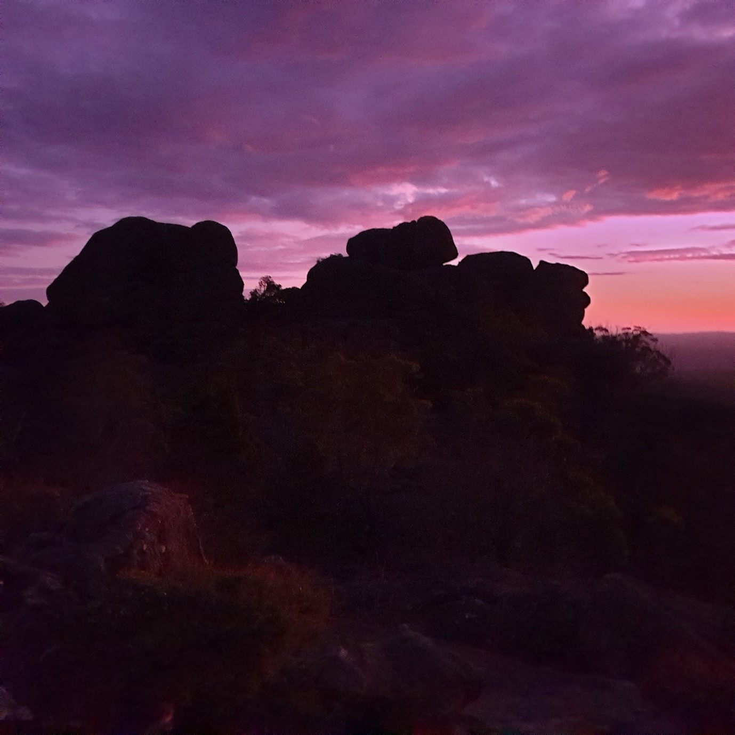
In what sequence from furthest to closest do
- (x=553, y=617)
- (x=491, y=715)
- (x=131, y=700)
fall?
1. (x=553, y=617)
2. (x=491, y=715)
3. (x=131, y=700)

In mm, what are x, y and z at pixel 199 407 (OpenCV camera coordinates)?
(-3893, 927, 17031)

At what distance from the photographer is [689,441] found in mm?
15203

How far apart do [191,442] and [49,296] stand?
4279cm

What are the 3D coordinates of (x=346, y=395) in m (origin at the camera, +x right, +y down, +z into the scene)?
(-0.52, 0.69, 18.22)

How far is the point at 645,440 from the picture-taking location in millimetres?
17344

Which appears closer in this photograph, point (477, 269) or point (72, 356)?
point (72, 356)

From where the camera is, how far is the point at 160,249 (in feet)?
186

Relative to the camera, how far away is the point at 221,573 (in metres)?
9.48

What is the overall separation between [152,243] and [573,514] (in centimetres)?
4752

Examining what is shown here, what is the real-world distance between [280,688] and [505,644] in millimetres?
4874

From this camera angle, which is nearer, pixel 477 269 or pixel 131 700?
pixel 131 700

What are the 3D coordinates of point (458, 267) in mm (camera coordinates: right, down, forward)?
(6928, -7621, 56156)

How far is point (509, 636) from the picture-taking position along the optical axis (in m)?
12.0

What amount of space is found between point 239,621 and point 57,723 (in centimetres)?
196

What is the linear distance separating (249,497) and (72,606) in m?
8.46

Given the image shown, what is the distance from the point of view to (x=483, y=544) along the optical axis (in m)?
17.3

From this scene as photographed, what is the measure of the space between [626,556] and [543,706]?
552 cm

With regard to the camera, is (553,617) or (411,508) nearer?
(553,617)

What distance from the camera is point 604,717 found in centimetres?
940

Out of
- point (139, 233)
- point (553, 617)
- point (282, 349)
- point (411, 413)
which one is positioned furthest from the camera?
point (139, 233)

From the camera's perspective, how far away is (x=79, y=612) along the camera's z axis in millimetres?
7926

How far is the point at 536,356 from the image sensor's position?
39.8 m
